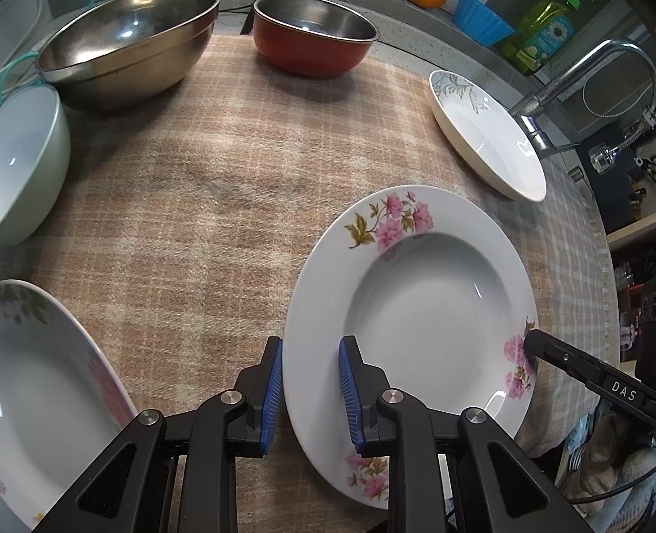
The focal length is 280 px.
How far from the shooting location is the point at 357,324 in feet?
0.457

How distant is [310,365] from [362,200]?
8.8 cm

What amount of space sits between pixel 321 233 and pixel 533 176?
276 mm

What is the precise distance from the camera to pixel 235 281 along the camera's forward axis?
14.2 centimetres

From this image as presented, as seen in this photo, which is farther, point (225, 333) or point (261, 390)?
point (225, 333)

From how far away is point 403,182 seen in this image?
194mm

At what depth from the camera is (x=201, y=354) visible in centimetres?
12.6

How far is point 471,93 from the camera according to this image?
0.265m

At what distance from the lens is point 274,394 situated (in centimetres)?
8.7

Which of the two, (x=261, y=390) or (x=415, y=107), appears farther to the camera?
(x=415, y=107)

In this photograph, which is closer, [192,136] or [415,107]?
[192,136]

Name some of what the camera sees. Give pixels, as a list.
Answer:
- chrome tap (573, 73)

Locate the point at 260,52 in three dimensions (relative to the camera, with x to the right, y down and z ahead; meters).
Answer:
(-0.055, -0.186, 0.180)

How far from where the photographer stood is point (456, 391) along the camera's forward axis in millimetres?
157

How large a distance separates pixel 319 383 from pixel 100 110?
0.218 meters

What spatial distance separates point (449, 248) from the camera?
0.548 ft

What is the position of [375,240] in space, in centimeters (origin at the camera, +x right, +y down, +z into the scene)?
(2.5, -1.4, 14.4)
